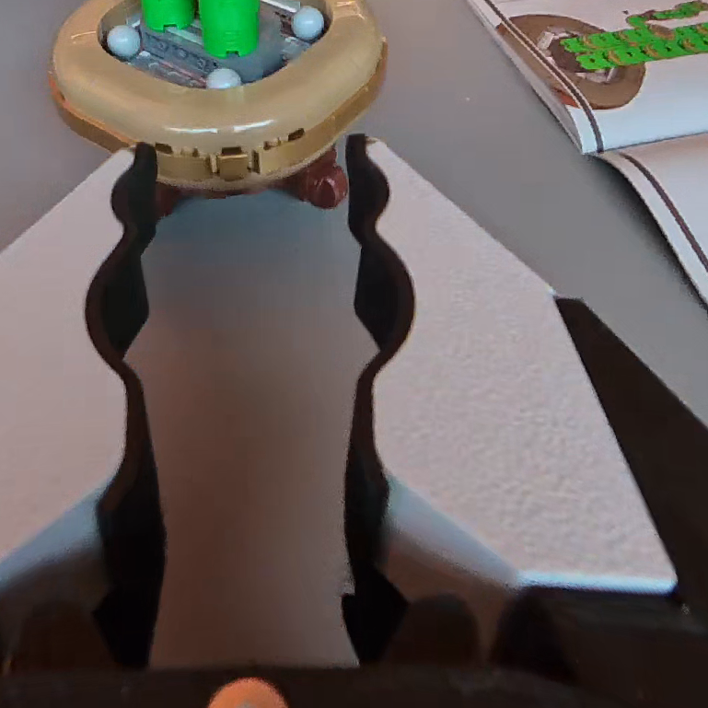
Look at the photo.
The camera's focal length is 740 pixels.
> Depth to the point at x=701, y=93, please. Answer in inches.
~10.5 in
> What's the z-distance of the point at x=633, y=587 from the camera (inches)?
~2.8 in
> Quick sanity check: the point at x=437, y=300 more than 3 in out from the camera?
Yes
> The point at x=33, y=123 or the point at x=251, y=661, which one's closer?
The point at x=251, y=661
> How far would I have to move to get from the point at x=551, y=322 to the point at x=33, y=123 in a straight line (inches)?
~9.1 in
